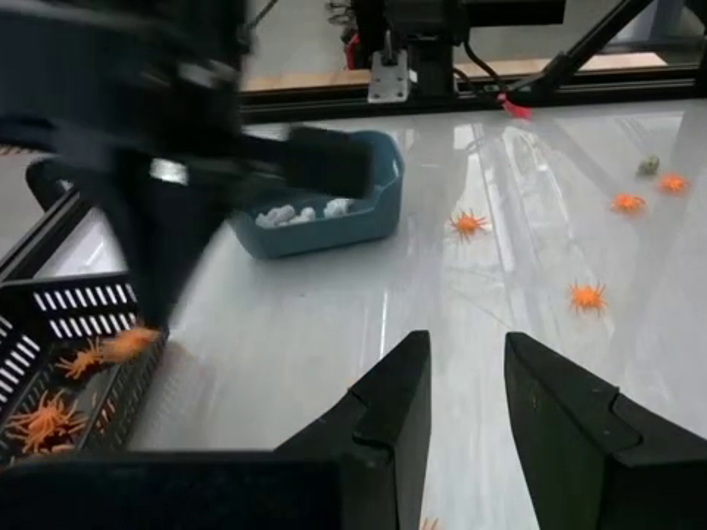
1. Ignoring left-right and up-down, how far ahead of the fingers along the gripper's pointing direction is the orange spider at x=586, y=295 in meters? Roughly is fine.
0.23 meters
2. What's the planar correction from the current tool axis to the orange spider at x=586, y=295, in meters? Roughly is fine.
right by 0.11 meters, then down by 0.08 meters
